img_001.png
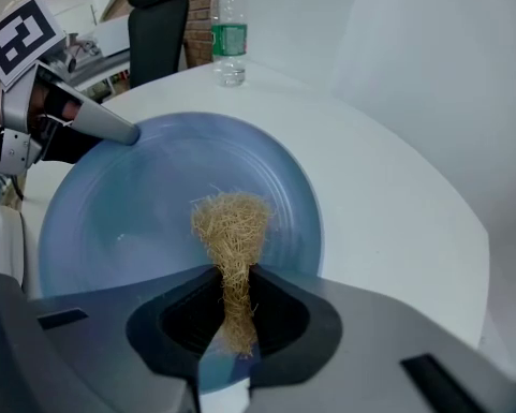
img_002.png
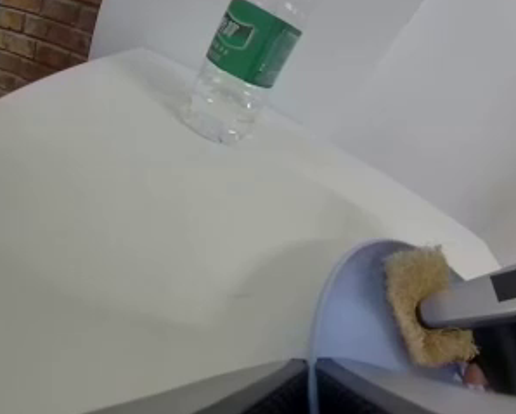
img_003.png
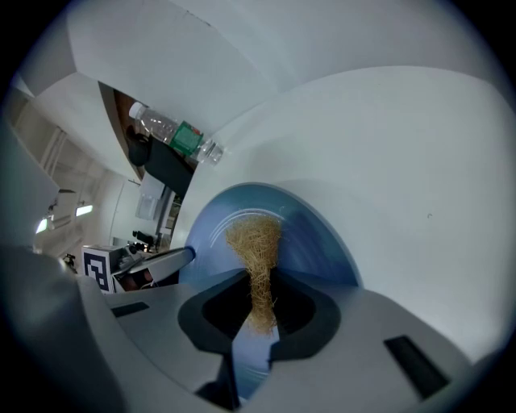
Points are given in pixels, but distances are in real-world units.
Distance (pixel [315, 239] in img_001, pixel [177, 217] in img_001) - 12.1 cm
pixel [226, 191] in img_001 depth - 15.2 cm
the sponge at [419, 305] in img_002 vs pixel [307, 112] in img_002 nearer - the sponge at [419, 305] in img_002
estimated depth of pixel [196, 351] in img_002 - 10.5 cm
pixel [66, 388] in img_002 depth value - 7.2 cm
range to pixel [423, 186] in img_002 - 49.7 cm
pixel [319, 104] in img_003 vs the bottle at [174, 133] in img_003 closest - pixel [319, 104] in img_003
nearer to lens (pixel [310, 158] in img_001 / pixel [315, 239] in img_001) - pixel [315, 239] in img_001
